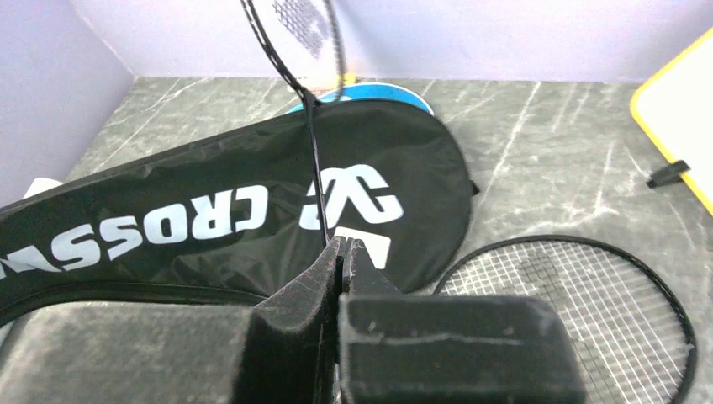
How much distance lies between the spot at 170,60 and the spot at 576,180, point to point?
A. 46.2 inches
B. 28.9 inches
B. 28.9 inches

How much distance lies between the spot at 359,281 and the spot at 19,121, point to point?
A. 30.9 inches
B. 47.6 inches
A. 30.9 inches

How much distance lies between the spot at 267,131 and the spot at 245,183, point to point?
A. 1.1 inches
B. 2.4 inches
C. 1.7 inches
B. 2.4 inches

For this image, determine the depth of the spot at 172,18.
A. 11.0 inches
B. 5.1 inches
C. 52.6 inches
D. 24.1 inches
D. 24.1 inches

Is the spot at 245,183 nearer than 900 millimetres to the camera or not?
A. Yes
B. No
A. Yes

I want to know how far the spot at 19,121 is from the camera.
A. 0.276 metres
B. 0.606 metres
B. 0.606 metres

